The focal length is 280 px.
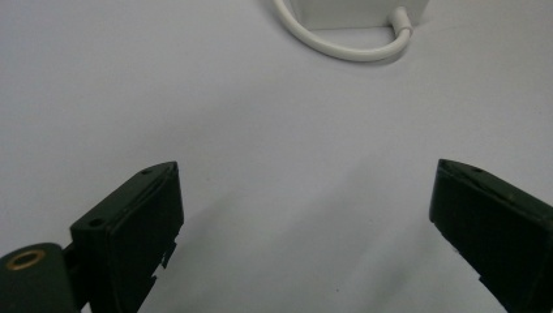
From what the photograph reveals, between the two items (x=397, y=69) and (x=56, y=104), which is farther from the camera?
(x=397, y=69)

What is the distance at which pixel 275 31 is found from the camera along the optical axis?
18.3cm

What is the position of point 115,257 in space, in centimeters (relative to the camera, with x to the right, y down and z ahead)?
(-3.4, 2.1, 5.9)

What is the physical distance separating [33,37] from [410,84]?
0.22 m

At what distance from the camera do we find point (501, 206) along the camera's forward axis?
67 mm

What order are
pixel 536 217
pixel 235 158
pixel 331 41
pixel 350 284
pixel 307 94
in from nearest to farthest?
pixel 536 217, pixel 350 284, pixel 235 158, pixel 307 94, pixel 331 41

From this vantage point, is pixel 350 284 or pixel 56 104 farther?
pixel 56 104

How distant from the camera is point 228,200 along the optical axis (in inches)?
4.78

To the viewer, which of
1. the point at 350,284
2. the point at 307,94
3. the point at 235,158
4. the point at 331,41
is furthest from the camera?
the point at 331,41

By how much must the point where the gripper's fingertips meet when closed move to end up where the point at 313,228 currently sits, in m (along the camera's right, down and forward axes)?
(0.006, 0.022, 0.004)

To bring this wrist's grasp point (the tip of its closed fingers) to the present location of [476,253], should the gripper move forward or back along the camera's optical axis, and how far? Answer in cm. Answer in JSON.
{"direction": "back", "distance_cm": 3.8}

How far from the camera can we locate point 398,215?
123mm

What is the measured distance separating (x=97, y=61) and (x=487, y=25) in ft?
0.86

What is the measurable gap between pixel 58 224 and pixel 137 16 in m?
0.14

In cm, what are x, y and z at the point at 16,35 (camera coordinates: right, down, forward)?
(-15.3, -7.1, 16.6)

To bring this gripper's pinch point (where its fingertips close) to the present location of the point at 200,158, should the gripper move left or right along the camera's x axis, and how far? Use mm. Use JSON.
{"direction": "left", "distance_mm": 45}

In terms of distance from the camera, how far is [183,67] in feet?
0.53

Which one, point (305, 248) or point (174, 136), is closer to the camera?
point (305, 248)

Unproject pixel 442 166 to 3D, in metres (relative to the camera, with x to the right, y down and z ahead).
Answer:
(0.050, 0.003, 0.085)

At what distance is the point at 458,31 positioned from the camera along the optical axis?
0.651ft

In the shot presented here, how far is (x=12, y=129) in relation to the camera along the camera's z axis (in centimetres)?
13.3

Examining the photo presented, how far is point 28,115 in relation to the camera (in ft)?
0.45

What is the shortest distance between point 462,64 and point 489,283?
0.509 feet

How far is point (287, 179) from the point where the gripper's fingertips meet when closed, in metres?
0.02

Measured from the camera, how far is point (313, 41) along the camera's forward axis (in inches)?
6.74

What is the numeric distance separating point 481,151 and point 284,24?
13.4 centimetres

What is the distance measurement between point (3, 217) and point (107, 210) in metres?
0.09
